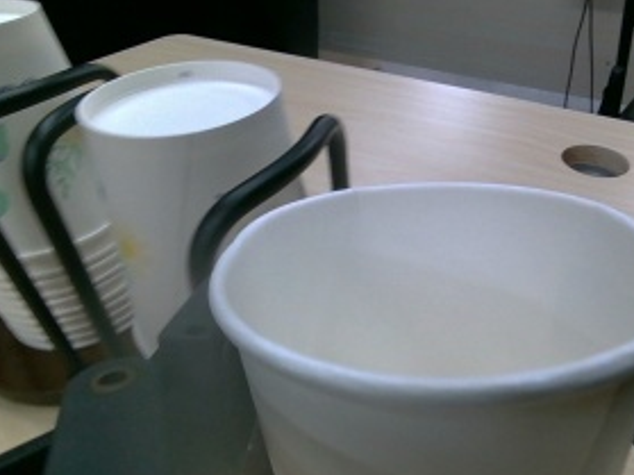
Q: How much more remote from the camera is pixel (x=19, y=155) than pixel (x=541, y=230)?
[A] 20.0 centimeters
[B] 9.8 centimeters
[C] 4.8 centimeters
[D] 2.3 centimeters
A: [B]
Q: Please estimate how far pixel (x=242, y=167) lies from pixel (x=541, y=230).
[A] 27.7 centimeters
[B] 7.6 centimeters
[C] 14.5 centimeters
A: [B]
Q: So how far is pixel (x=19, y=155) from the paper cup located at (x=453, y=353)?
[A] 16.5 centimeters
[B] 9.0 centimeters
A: [A]
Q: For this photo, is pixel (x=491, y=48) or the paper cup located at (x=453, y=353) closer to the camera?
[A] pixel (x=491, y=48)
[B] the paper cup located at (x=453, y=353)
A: [B]
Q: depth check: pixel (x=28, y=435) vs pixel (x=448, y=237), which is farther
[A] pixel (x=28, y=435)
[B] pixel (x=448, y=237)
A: [A]
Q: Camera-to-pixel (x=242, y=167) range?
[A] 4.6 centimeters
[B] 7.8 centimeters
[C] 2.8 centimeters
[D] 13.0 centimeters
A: [D]
